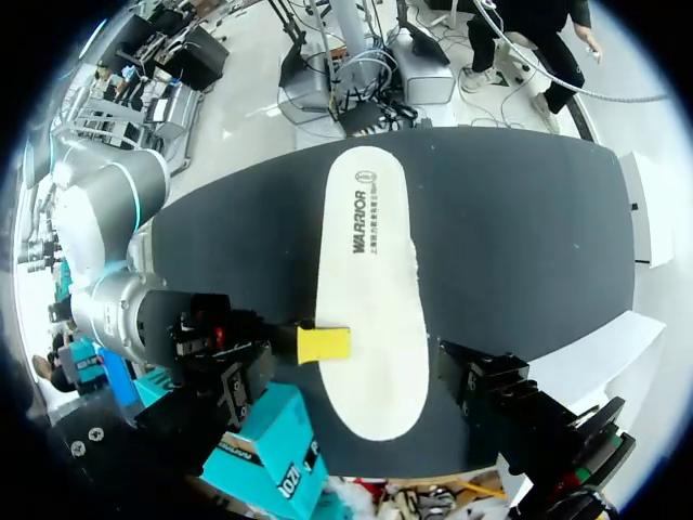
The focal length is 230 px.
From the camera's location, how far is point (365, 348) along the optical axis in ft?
0.523

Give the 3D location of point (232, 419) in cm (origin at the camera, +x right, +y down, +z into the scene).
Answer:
(-4.4, 5.5, 6.0)

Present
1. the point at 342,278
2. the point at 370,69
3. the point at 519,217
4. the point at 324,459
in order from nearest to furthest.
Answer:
1. the point at 342,278
2. the point at 519,217
3. the point at 324,459
4. the point at 370,69

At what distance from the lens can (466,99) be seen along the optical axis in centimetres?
89.8

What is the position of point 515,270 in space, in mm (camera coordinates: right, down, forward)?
(243, 6, 280)

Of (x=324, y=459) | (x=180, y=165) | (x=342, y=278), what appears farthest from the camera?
(x=180, y=165)

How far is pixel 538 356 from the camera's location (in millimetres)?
274

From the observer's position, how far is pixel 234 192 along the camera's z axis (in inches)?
14.33

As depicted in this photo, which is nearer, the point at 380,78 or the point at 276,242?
the point at 276,242

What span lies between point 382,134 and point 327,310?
280 millimetres

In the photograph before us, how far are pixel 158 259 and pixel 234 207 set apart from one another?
30.1 centimetres

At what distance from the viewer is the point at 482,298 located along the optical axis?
0.964ft

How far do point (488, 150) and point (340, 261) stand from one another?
0.299 m

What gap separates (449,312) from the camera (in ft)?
1.000

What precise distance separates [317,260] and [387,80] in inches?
37.84

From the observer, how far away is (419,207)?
0.997 ft

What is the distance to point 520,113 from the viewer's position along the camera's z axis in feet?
2.704

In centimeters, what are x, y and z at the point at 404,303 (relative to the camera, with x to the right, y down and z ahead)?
(3.8, 2.8, 16.4)

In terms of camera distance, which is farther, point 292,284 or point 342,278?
point 292,284

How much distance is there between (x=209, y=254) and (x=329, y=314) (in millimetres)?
347

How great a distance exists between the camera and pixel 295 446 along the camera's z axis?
0.289 m

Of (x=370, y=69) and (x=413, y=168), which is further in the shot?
(x=370, y=69)

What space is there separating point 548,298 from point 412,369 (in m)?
0.295
